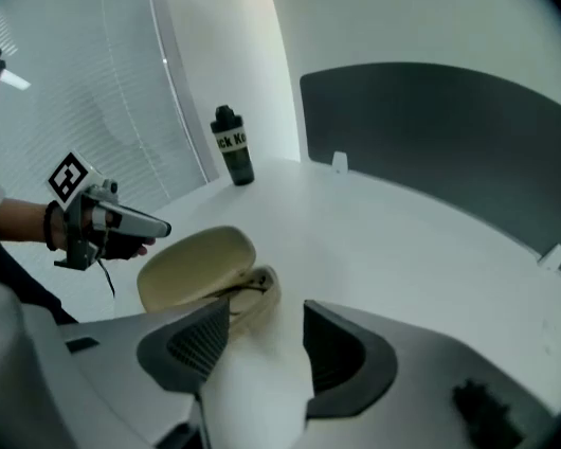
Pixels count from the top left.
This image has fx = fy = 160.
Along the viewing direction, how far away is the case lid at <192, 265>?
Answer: ~7.6 in
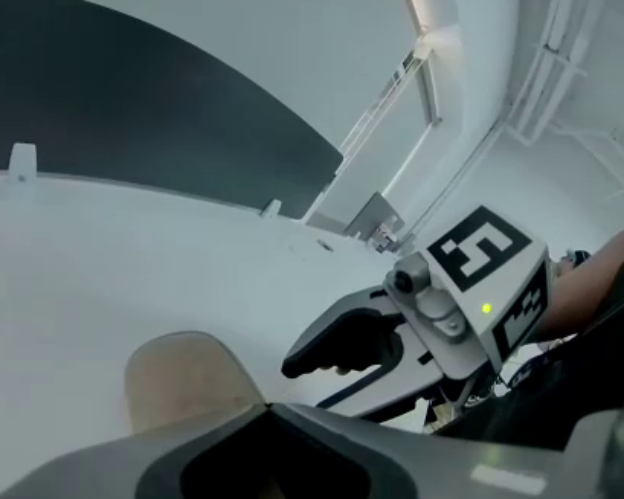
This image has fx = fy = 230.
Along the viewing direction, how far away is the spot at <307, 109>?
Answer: ~28.5 in
